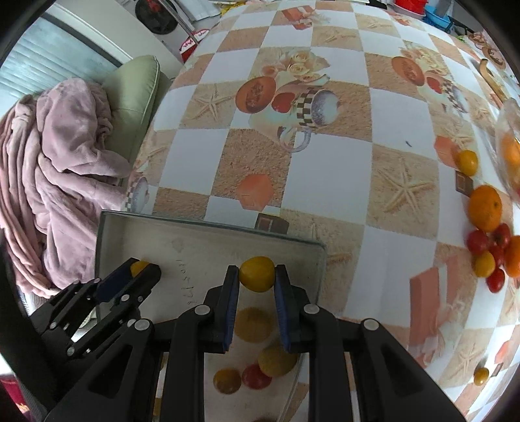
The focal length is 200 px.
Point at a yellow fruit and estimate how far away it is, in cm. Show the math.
Pixel: (257, 271)
Opposite edges: (256, 256), (256, 292)
Apparent span = 292 - 256 = 36 px
Actual span ≈ 2.1 cm
Depth = focal length * actual span / apparent span = 200 * 2.1 / 36 = 11.7 cm
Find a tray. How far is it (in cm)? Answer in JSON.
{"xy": [194, 254], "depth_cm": 15.5}
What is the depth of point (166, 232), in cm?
16.6
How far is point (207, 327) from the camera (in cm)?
6.9
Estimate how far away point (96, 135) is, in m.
0.395
